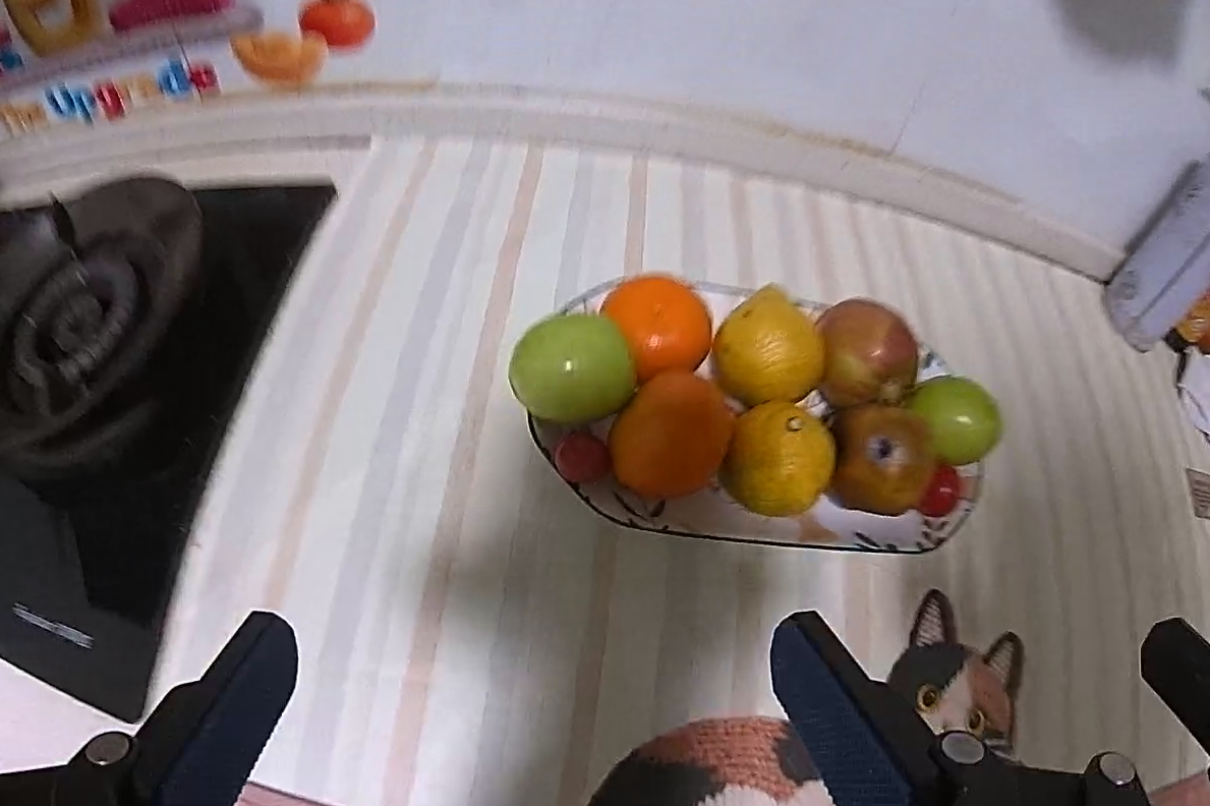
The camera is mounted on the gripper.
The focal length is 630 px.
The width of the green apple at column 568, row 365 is 6 centimetres.
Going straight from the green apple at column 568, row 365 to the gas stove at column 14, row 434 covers 36 centimetres.
